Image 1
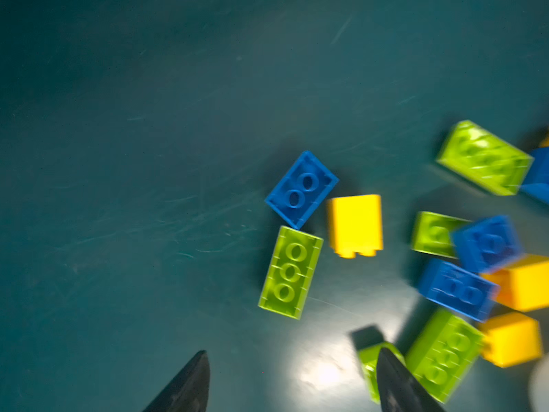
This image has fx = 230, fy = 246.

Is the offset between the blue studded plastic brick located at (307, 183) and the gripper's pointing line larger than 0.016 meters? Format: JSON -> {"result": true}
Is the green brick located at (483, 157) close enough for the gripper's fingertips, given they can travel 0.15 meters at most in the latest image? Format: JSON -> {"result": false}
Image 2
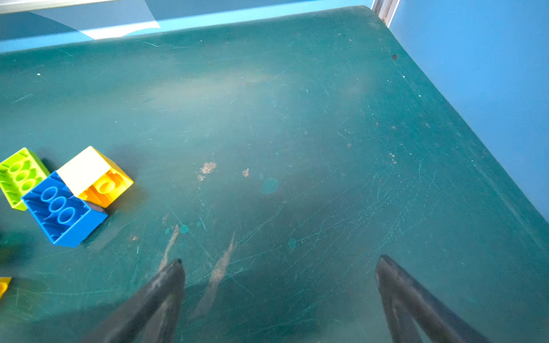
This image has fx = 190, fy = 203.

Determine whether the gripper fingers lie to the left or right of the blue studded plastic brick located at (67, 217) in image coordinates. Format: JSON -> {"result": "right"}
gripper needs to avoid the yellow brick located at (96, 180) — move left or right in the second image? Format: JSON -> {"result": "right"}
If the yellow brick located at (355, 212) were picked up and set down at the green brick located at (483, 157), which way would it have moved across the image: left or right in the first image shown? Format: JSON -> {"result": "right"}
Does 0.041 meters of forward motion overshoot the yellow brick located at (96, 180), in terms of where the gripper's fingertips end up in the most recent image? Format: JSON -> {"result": false}
